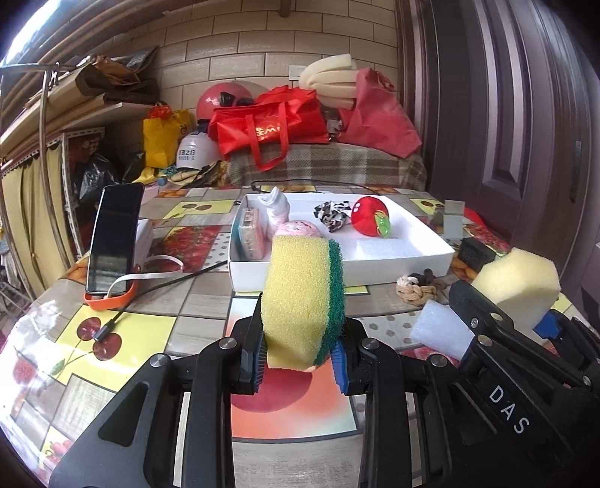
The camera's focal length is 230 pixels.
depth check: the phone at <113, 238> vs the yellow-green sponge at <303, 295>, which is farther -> phone
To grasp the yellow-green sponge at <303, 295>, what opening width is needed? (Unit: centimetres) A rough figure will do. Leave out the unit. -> 3
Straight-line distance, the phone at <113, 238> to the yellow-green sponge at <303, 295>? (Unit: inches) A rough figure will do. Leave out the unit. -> 11
